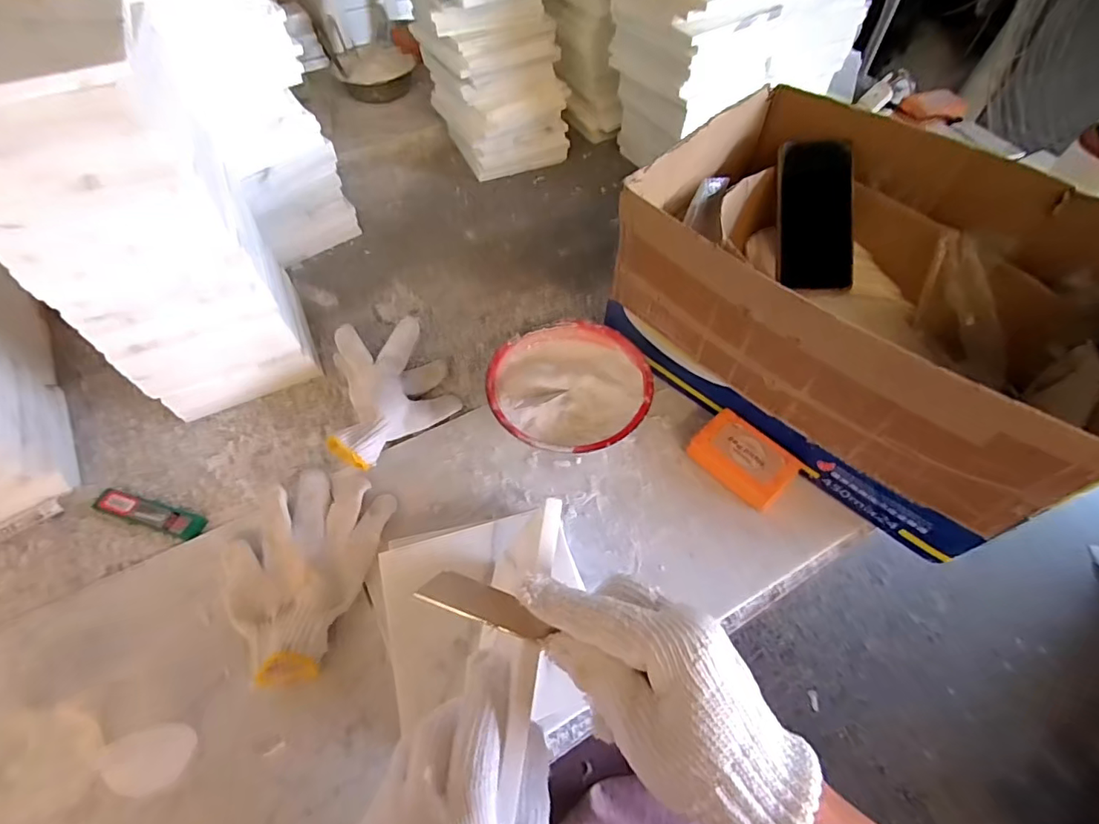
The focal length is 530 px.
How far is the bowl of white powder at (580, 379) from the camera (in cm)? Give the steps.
Edge pixels: (485, 387), (654, 387)
True size parallel to the image plane ≈ 18.0 cm
Size in pixels = 654 - 485 = 169 px
Depth = focal length × true size / size in pixels = 530 × 18.0 / 169 = 56.4 cm
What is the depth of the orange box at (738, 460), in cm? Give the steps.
Edge pixels: (701, 429), (783, 490)
True size parallel to the image plane ≈ 10.3 cm
Size in pixels = √((783 - 701)² + (490 - 429)²) = 102 px
Depth = focal length × true size / size in pixels = 530 × 10.3 / 102 = 53.5 cm
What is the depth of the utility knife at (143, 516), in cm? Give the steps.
Edge pixels: (97, 496), (203, 531)
True size parallel to the image plane ≈ 10.9 cm
Size in pixels = √((203 - 97)² + (531 - 496)²) = 112 px
Depth = focal length × true size / size in pixels = 530 × 10.9 / 112 = 51.6 cm
